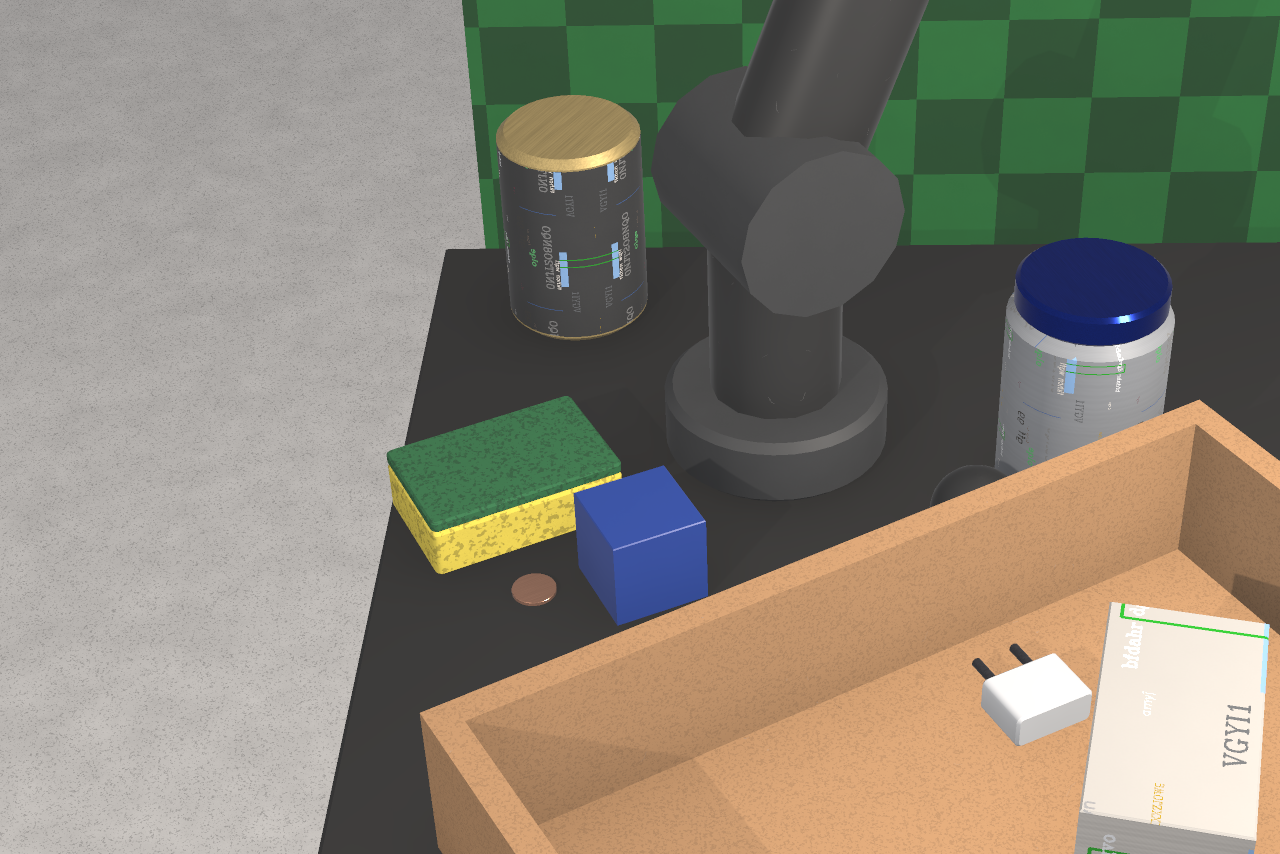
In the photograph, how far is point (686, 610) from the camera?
886mm

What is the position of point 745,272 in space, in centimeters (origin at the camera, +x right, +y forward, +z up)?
(4.6, 97.0, 6.8)

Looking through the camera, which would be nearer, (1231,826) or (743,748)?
(1231,826)

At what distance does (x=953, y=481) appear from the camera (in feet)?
3.285

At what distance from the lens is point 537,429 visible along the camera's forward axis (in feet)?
3.466

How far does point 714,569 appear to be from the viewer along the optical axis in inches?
40.15

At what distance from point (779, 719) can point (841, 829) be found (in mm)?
66

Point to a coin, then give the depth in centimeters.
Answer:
(534, 589), 101.0 centimeters

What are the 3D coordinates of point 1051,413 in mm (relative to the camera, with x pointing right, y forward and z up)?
(183, 987, 6)

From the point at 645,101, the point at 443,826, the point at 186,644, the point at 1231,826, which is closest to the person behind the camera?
the point at 1231,826

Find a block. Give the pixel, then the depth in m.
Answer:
(641, 544), 0.969 m

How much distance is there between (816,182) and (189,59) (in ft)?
8.332

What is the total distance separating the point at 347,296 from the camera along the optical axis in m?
2.812

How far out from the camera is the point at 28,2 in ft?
11.546

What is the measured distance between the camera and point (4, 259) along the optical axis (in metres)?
2.913

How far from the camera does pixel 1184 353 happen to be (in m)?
1.140

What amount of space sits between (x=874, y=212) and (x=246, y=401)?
1753mm

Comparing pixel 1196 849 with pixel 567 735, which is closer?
pixel 1196 849

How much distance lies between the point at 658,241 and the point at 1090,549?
22.55 inches
